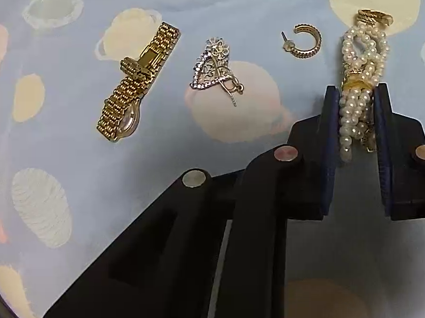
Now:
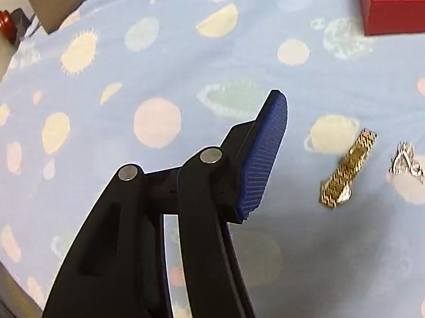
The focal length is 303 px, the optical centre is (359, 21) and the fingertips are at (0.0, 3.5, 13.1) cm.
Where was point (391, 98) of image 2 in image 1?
out of view
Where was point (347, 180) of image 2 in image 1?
[130, 98]
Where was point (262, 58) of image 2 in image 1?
out of view
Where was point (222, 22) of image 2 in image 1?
out of view
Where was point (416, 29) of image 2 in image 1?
out of view
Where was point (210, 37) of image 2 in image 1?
out of view
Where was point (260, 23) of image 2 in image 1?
out of view
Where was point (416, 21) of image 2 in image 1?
out of view
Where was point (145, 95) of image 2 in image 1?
out of view
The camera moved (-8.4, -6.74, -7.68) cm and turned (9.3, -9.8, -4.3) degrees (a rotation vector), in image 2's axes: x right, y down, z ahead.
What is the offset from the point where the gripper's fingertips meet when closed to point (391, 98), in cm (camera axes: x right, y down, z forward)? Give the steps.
Match in image 1: out of view, so can't triangulate
Estimated depth ≈ 25.1 cm
Right of the camera ≈ 2.8 cm
Down from the camera ≈ 6.6 cm
Offset = (right, down, depth) - fingertips = (2.8, 6.6, 25.1) - (0.0, 3.5, 13.1) = (2.8, 3.1, 12.0) cm
Between the fingers? no
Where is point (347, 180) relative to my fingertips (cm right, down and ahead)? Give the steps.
Match in image 1: (130, 98)
Lens distortion: too large to triangulate
Estimated depth ≈ 19.9 cm
Right of the camera ≈ -0.9 cm
Down from the camera ≈ 11.6 cm
Offset = (right, down, depth) - fingertips = (-0.9, 11.6, 19.9) - (0.0, 3.5, 13.1) = (-0.9, 8.1, 6.8) cm
Between the fingers? no
